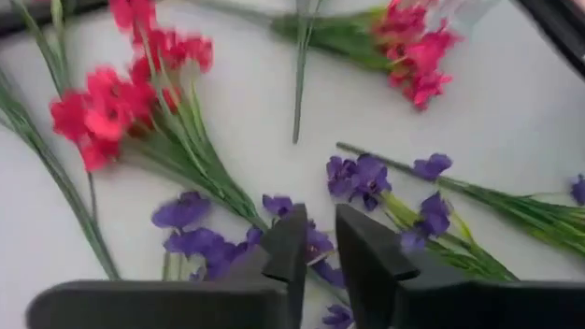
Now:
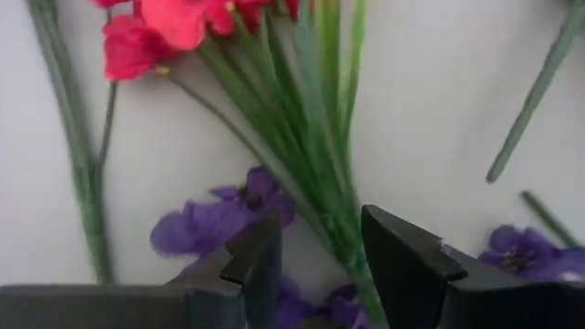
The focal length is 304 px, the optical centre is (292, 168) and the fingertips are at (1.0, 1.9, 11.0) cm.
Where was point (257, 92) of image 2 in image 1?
[167, 153]
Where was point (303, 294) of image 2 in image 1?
[226, 238]
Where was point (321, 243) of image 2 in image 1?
[229, 210]
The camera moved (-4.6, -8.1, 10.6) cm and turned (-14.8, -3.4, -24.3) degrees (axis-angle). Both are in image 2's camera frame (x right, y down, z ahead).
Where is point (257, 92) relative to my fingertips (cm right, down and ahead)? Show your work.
Match in image 1: (167, 153)
Lens distortion: small
With the camera's turn undone = (167, 153) rotated by (14.8, 3.4, 24.3) degrees = (214, 25)
Disparity in y = 25 - 92 = -67 px
Pixels from centre = 25 - 168 = -143 px
Depth = (focal length * move down - pixels from centre * move ahead) / disparity = (304 * (-8.1) - (-143) * 10.6) / (-67) = (-2462.4 - (-1515.8)) / (-67) = -946.6 / (-67) = 14.1 cm
Right of the camera = (x - centre x) * depth / focal length = (257 - 292) * 14.1 / 304 = -1.6 cm
Down from the camera = (y - centre y) * depth / focal length = (92 - 168) * 14.1 / 304 = -3.5 cm
From the fingertips = (right, down, depth) - fingertips = (-1.6, -3.5, 14.1) - (1.0, 1.9, 11.0) = (-2.6, -5.4, 3.1) cm
Would closing now pinch that exact spot? no
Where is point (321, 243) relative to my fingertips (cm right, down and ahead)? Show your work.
Match in image 1: (229, 210)
Lens distortion: small
With the camera's turn undone = (229, 210) rotated by (14.8, 3.4, 24.3) degrees = (252, 107)
Disparity in y = 107 - 243 = -136 px
Pixels from centre = 107 - 168 = -61 px
Depth = (focal length * move down - pixels from centre * move ahead) / disparity = (304 * (-8.1) - (-61) * 10.6) / (-136) = (-2462.4 - (-646.6)) / (-136) = -1815.8 / (-136) = 13.4 cm
Right of the camera = (x - centre x) * depth / focal length = (321 - 292) * 13.4 / 304 = 1.3 cm
Down from the camera = (y - centre y) * depth / focal length = (243 - 168) * 13.4 / 304 = 3.3 cm
From the fingertips = (right, down, depth) - fingertips = (1.3, 3.3, 13.4) - (1.0, 1.9, 11.0) = (0.3, 1.4, 2.4) cm
Would closing now pinch that exact spot? no
